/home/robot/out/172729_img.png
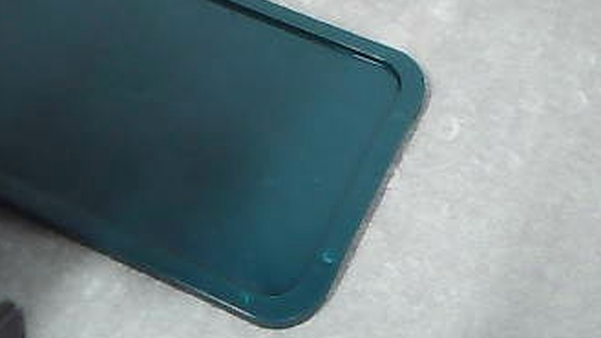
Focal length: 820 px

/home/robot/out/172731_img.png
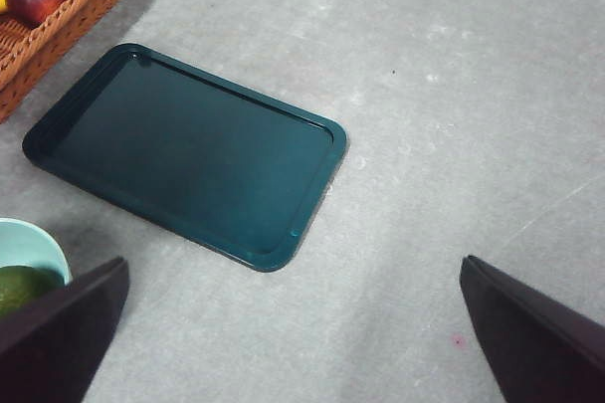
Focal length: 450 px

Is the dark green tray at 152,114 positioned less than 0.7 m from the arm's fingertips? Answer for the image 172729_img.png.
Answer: yes
